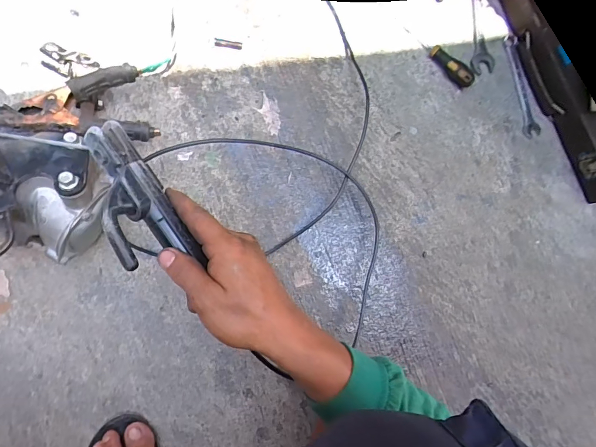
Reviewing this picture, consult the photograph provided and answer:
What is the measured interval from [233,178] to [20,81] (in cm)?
31.6

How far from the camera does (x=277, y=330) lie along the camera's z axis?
290 millimetres

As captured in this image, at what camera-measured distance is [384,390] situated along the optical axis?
30.6cm

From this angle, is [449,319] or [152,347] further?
[449,319]

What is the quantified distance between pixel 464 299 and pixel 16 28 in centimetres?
74.5

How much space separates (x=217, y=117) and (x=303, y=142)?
0.129 meters

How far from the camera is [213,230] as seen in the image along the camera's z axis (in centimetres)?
29.6

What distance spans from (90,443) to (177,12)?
59.8 cm

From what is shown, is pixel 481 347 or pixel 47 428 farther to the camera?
pixel 481 347

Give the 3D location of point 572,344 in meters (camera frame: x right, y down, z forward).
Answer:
(0.434, 0.190, 0.588)

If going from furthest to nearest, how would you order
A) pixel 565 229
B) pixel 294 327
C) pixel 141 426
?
pixel 565 229 → pixel 141 426 → pixel 294 327

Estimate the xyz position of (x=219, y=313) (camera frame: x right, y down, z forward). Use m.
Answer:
(-0.059, 0.067, 0.279)

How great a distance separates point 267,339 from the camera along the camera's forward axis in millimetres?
288

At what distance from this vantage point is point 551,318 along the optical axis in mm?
587

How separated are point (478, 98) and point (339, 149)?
0.809 feet

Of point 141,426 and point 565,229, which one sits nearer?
point 141,426

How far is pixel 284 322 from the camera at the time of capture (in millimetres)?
295

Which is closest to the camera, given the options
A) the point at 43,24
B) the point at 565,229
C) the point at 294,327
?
the point at 294,327

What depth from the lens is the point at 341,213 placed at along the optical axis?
537mm

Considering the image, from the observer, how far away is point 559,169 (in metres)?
0.606

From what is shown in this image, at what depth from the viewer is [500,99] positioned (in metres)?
0.601

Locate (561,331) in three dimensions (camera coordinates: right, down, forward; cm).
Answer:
(41.6, 17.1, 58.7)

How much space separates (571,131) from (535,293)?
10.84 inches
